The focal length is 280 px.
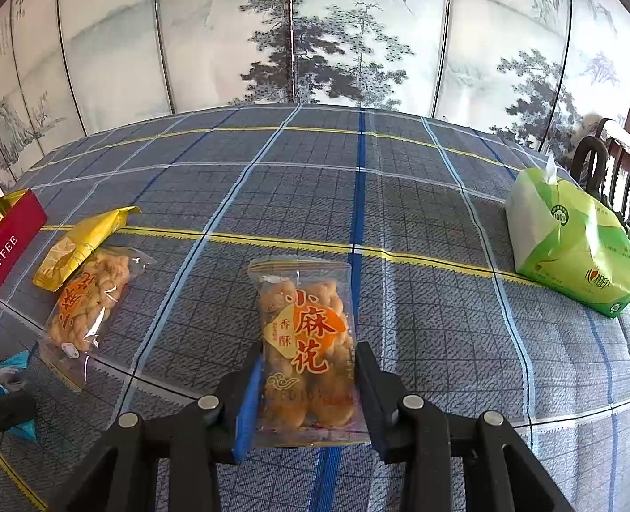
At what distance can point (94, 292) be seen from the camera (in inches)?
4.85

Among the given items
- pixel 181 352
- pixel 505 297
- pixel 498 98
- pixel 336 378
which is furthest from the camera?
pixel 498 98

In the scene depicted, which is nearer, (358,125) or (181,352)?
(181,352)

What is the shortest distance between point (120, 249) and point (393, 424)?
0.192m

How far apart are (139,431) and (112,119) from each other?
129.6cm

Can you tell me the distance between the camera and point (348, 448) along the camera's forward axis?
0.302ft

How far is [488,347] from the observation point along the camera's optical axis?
123mm

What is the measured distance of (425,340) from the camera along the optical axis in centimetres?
12.8

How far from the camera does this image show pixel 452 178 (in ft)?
0.826

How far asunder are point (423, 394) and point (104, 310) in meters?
0.178

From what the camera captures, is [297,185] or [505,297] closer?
[505,297]

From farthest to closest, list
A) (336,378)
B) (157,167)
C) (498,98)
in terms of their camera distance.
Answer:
(498,98) > (157,167) > (336,378)

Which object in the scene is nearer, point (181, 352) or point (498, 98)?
point (181, 352)

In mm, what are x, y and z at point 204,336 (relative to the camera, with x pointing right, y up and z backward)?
(-57, -41, -130)

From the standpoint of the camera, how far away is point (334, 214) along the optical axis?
0.199 metres

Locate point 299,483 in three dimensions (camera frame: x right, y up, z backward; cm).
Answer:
(-0.6, -8.9, -8.1)

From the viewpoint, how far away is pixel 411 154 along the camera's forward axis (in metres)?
0.285

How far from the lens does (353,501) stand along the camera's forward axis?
75mm

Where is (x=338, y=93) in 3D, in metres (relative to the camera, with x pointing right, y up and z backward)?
(0.078, 0.536, -0.791)

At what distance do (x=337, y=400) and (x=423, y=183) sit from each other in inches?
8.37

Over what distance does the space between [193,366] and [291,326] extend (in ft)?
0.182

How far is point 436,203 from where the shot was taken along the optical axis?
0.215 metres

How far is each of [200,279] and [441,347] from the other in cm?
14.1
